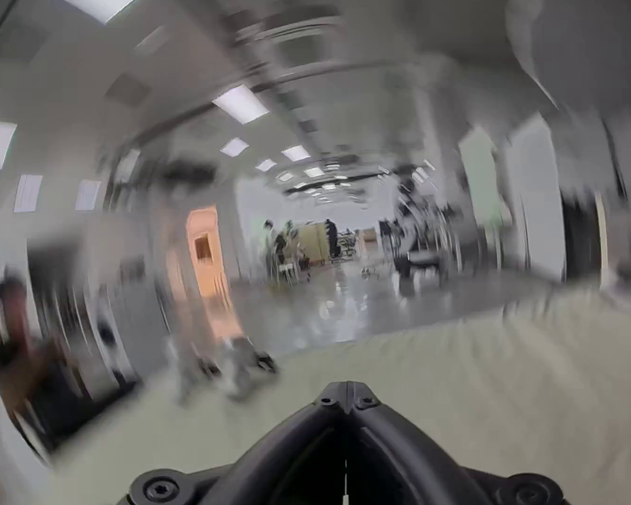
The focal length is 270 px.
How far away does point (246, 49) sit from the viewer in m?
2.760

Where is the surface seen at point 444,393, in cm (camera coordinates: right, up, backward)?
(27.2, -30.3, -47.3)

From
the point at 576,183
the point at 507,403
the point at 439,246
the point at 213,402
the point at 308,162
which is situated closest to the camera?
the point at 507,403

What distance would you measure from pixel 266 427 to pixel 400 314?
2.134m

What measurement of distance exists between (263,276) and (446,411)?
5812 millimetres

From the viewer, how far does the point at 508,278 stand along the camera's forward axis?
7.815 ft

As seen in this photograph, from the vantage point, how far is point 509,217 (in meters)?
3.158

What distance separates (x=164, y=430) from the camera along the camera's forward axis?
58.9 centimetres

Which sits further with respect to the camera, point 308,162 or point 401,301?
point 308,162

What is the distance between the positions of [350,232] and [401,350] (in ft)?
16.357

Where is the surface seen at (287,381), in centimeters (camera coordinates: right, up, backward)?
(-9.3, -38.9, -75.0)

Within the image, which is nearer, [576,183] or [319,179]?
[576,183]

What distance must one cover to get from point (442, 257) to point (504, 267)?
114.9cm

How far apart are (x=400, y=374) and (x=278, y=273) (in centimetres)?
542.7

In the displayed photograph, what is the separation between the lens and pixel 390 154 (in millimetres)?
5332

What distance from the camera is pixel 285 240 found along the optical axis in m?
5.962

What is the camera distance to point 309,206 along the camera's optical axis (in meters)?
5.846

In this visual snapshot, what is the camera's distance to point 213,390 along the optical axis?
80.1cm

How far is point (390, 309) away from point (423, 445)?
275.2 cm

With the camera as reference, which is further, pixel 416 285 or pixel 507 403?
pixel 416 285

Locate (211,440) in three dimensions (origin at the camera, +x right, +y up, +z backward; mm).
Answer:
(-271, -452, -522)

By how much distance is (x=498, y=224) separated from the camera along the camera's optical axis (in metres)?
3.586

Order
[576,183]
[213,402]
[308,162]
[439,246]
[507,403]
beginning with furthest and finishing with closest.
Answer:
[308,162] → [439,246] → [576,183] → [213,402] → [507,403]
